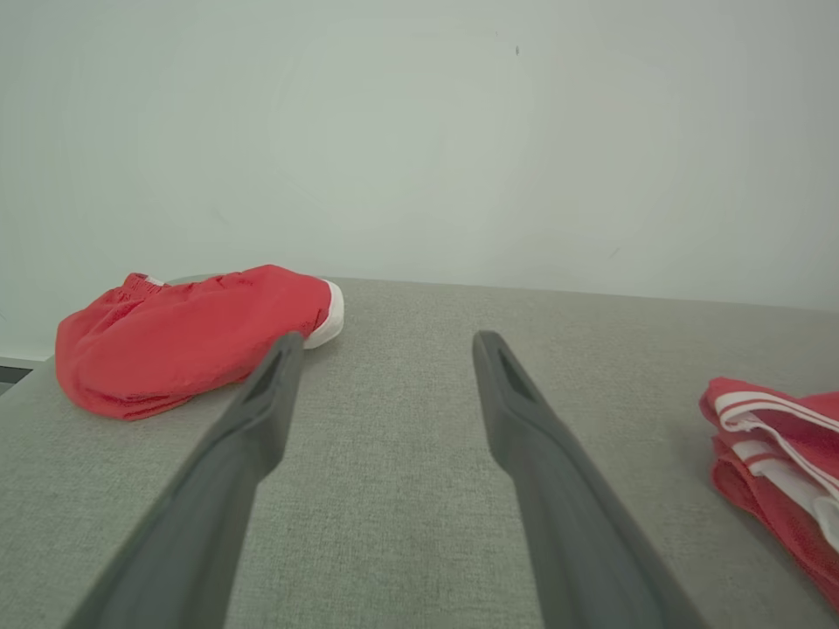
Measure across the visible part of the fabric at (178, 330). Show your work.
Physical size: about 19.2 cm
Endpoints: (58, 377), (315, 277)
Size in pixels = sqrt((315 - 58)^2 + (377 - 277)^2) = 276 px
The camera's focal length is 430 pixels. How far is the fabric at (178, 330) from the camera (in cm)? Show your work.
Distance from the camera = focal length * physical size / size in pixels = 430 * 19.2 / 276 = 29.9 cm
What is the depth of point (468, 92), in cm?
53.4
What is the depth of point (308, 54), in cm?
53.0
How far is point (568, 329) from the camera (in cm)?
37.5
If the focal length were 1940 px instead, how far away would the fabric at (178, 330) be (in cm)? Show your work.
Distance from the camera = focal length * physical size / size in pixels = 1940 * 19.2 / 276 = 135.0 cm
